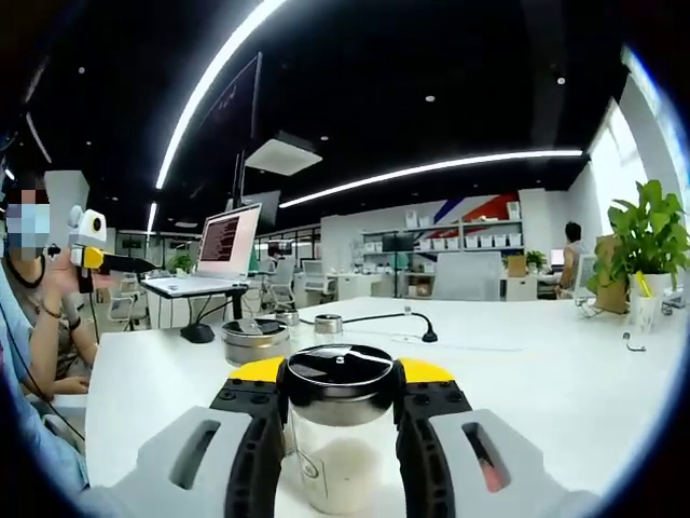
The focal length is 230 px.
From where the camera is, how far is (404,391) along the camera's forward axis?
2.92 inches

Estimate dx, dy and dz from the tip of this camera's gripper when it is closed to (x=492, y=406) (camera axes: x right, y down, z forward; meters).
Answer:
(0.165, 0.119, 0.055)

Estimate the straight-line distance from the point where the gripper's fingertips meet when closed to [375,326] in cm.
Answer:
51.3

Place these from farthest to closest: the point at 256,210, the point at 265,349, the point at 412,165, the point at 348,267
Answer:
the point at 348,267
the point at 412,165
the point at 256,210
the point at 265,349

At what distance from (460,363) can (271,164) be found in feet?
12.188

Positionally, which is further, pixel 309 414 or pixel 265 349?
pixel 265 349

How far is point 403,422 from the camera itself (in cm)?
6.1

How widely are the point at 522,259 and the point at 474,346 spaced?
100.46 inches

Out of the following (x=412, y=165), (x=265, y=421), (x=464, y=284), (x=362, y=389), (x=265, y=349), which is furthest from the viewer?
(x=412, y=165)

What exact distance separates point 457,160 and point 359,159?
1646mm

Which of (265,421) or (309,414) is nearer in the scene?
(265,421)

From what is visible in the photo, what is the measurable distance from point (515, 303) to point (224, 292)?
3.484 feet

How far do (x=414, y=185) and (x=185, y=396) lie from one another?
17.243 ft

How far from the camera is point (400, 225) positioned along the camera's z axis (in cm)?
526.8

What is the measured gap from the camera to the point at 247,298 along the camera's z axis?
2009mm

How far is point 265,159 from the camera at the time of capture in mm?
3160

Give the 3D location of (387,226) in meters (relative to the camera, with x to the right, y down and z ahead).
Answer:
(1.073, -0.777, 5.341)

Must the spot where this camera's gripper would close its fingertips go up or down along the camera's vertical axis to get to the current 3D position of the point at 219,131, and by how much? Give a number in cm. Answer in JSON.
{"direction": "up", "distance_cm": 50.0}

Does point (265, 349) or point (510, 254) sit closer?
point (265, 349)

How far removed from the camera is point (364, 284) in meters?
3.730

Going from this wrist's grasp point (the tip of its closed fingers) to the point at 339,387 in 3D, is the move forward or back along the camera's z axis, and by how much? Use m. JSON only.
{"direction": "back", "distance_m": 0.048}

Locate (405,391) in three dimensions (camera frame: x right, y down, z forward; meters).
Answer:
(0.024, 0.050, 0.073)

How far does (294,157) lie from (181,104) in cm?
188.8

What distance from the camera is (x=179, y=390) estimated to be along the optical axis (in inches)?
8.33

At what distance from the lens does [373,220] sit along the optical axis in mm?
5424

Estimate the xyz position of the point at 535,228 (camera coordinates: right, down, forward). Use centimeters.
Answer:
(396.4, -62.4, 340.7)

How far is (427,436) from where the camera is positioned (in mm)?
46
